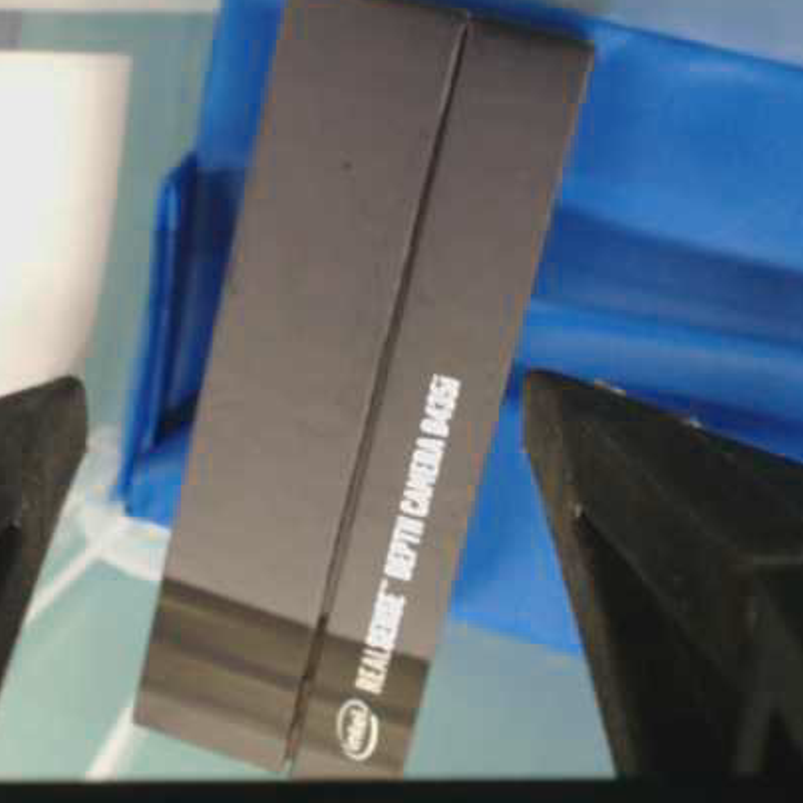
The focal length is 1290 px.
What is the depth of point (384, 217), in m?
0.215
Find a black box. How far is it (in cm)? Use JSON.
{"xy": [416, 128], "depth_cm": 21.0}
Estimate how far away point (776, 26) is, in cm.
21.5
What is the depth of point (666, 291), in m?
0.290
